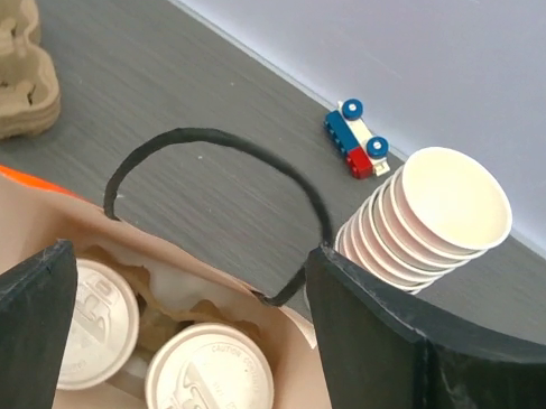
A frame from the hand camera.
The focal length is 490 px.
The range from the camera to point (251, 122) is 666 mm.
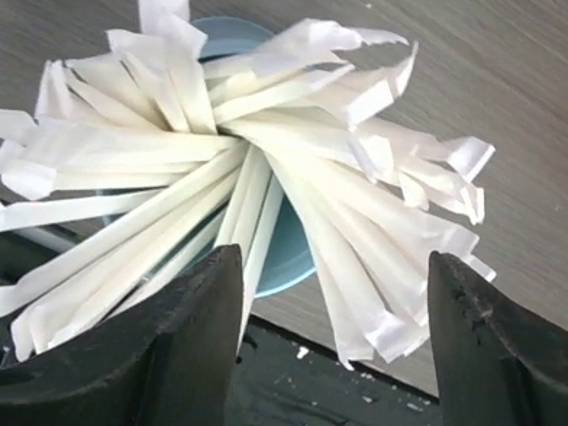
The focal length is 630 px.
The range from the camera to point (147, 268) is 222 mm.
